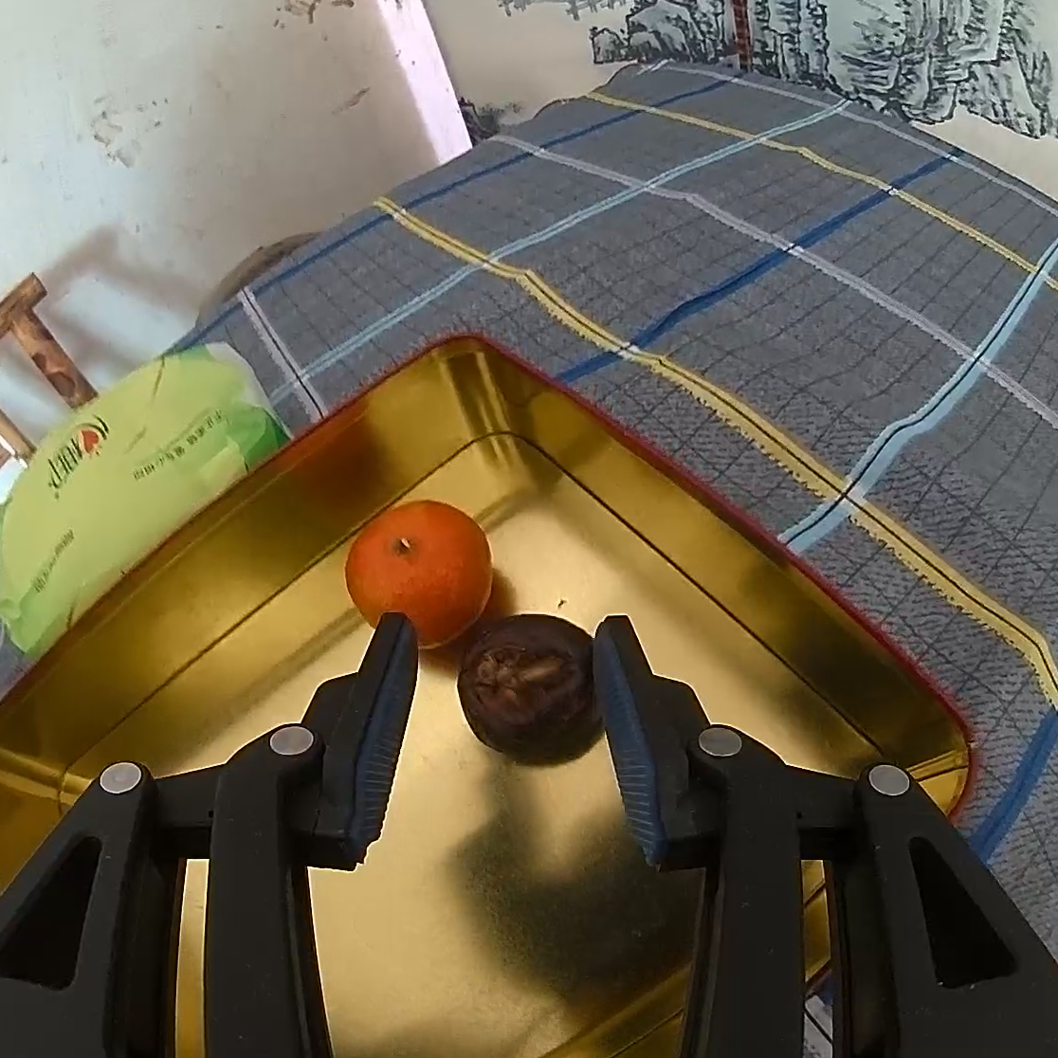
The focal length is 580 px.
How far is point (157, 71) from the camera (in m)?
0.551
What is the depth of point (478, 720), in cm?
13.3
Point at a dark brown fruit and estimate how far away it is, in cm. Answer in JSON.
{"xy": [527, 675], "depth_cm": 13.0}
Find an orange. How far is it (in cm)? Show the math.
Location: (422, 560)
Endpoints: (355, 538), (487, 599)
Span in the image = √((487 − 355)² + (599 − 538)²) = 145 px
True span ≈ 3.9 cm
Depth = focal length × true span ÷ span in the image = 580 × 3.9 ÷ 145 = 15.6 cm
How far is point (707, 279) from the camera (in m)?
0.237
